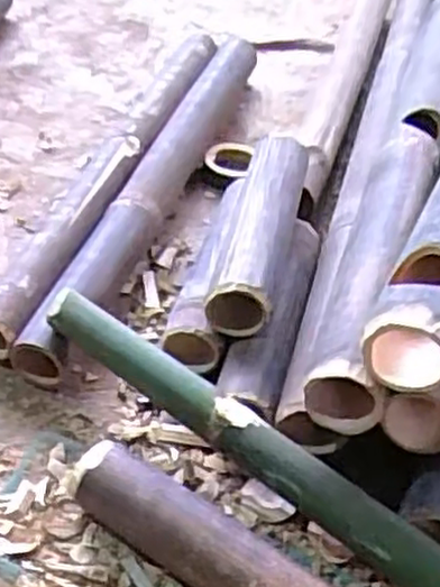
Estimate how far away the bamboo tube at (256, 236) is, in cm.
78.0
